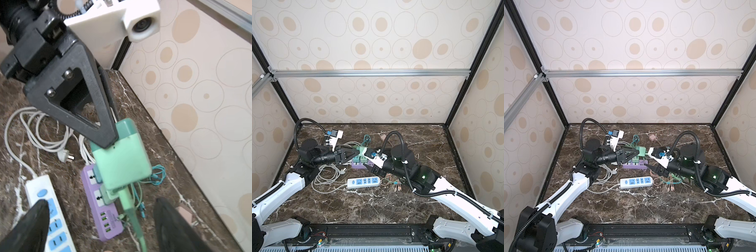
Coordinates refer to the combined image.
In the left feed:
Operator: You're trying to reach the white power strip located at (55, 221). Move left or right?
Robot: left
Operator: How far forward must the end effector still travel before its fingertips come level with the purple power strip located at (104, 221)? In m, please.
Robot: 0.162 m
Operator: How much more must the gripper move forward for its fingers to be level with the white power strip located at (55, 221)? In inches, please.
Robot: 5.7 in
